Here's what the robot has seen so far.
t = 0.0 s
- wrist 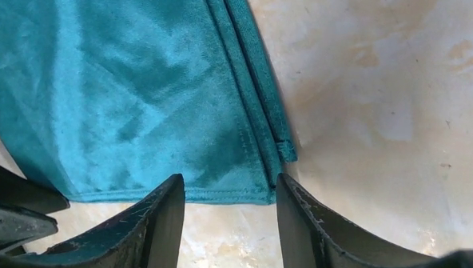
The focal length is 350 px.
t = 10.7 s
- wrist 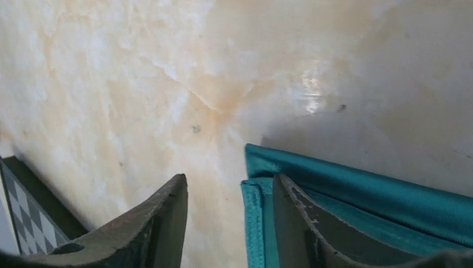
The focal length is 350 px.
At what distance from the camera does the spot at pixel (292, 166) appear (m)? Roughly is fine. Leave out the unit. 0.15
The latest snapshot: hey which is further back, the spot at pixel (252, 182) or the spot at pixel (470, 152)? spot at pixel (252, 182)
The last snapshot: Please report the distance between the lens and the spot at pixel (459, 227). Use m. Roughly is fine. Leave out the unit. 0.11
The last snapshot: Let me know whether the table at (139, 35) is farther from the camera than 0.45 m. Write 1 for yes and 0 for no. 0
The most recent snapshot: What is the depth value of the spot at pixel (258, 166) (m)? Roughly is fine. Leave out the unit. 0.16
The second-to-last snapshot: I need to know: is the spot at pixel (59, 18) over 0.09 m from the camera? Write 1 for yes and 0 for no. 1
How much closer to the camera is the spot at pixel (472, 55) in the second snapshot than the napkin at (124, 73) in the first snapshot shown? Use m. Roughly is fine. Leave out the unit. 0.08
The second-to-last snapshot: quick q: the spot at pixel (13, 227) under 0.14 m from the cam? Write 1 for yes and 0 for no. 0
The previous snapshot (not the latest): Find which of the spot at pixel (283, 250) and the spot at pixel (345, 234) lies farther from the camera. spot at pixel (283, 250)
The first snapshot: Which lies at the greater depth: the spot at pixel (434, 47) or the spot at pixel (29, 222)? spot at pixel (29, 222)
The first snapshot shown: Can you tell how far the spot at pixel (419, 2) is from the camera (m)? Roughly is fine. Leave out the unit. 0.10
